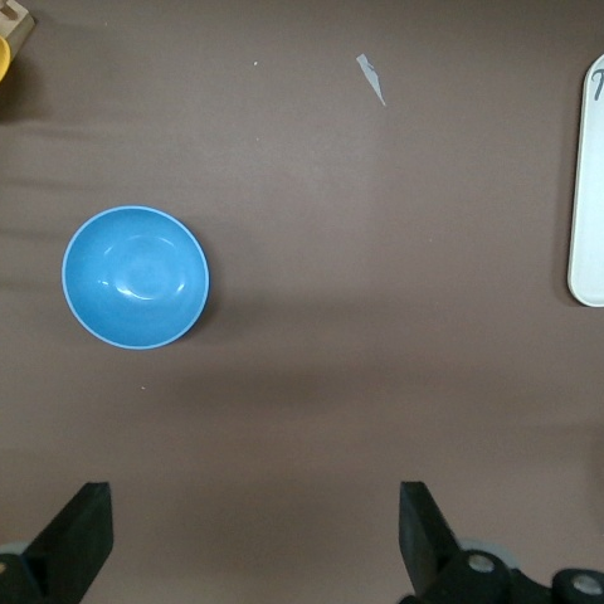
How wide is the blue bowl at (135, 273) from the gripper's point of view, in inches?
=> About 5.3 in
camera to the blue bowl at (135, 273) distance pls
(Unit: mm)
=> About 493 mm
